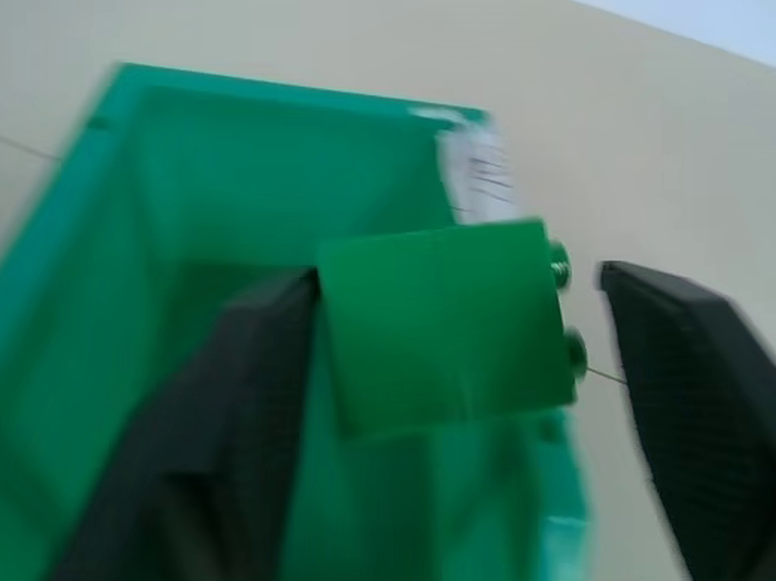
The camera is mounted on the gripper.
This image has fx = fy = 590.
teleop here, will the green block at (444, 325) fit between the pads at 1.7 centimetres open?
No.
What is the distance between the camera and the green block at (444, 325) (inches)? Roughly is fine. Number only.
4
